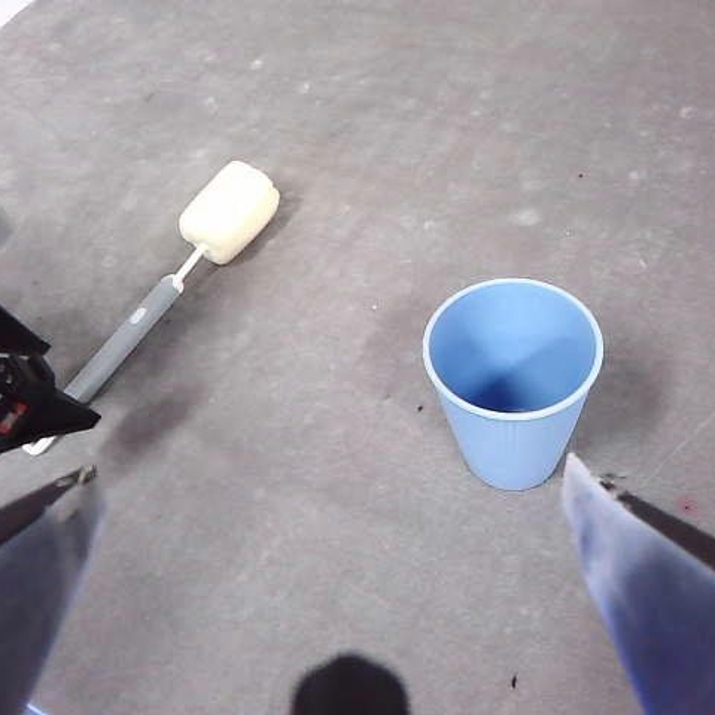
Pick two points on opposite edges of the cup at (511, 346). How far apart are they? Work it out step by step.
Physical size ≈ 10.2 cm
Opposite edges: (484, 282), (559, 459)
Size in pixels = sqrt((559 - 484)^2 + (459 - 282)^2) = 192 px
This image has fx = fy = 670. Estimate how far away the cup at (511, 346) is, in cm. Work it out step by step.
Depth = focal length * physical size / size in pixels = 670 * 10.2 / 192 = 35.6 cm
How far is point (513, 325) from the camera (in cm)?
35.5
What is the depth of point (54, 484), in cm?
11.6
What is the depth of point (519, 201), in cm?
51.8
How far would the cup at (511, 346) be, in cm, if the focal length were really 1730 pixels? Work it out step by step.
Depth = focal length * physical size / size in pixels = 1730 * 10.2 / 192 = 91.9 cm
